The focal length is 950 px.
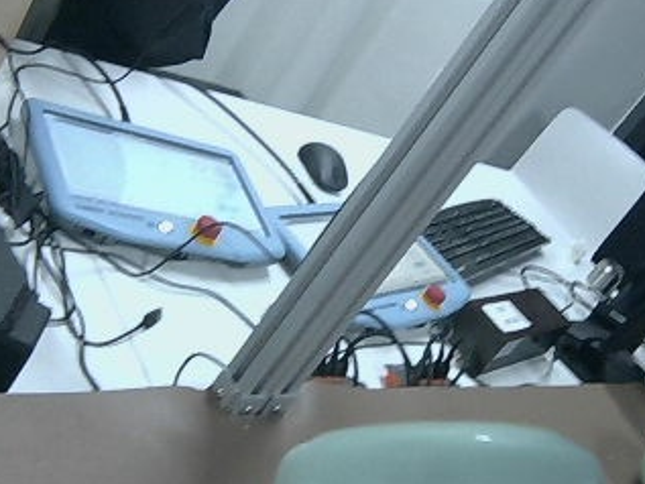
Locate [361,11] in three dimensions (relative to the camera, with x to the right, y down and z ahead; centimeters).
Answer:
(11.5, -67.9, 279.1)

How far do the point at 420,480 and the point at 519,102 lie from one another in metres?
0.548

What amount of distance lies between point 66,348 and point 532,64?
0.502 m

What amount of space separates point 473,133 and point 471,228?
3.155ft

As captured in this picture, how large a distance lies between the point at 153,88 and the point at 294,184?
0.243m

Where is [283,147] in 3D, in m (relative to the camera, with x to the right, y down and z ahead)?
(-0.059, -0.146, 1.474)

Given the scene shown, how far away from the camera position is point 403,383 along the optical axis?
111.5cm

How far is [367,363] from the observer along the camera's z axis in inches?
43.44

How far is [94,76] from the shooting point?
130.9 cm

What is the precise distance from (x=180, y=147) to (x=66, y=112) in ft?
0.505

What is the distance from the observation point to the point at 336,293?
712mm

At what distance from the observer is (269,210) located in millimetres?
1218

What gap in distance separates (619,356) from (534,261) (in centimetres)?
30.7

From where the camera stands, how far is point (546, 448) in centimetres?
13.4

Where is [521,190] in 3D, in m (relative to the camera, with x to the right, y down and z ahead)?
(0.418, -0.109, 1.966)

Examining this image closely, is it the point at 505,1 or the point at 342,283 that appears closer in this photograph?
the point at 505,1

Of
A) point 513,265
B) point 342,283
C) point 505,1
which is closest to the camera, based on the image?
point 505,1

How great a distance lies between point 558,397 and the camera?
111.7 centimetres

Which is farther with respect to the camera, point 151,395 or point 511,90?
point 151,395

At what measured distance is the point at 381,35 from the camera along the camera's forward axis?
275.1cm

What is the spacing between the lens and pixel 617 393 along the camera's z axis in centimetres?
122.3

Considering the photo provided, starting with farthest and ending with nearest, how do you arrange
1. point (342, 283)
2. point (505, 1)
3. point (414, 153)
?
point (342, 283) → point (414, 153) → point (505, 1)
